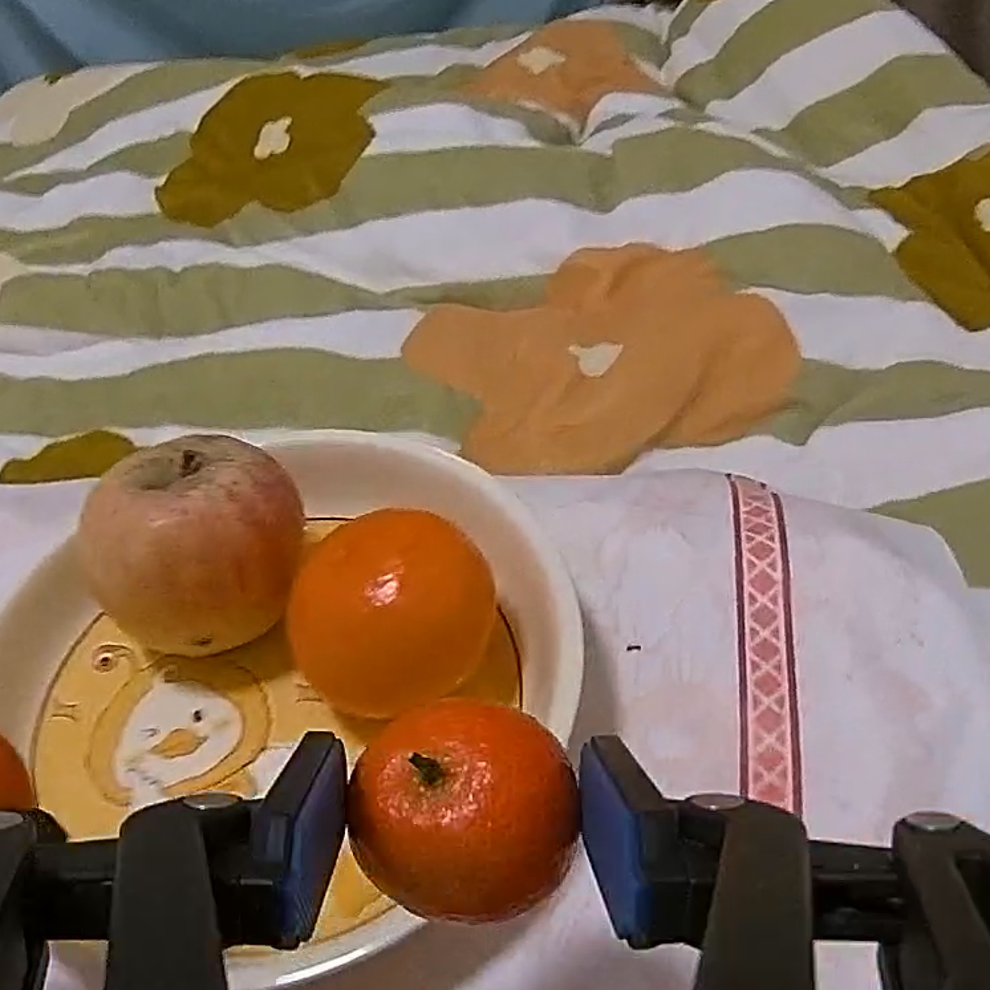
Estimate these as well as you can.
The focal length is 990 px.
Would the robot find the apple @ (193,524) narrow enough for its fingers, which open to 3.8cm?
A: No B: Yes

A

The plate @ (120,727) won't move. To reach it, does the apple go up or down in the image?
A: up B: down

B

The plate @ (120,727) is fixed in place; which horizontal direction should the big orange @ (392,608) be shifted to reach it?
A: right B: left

B

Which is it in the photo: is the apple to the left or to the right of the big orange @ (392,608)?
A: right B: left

B

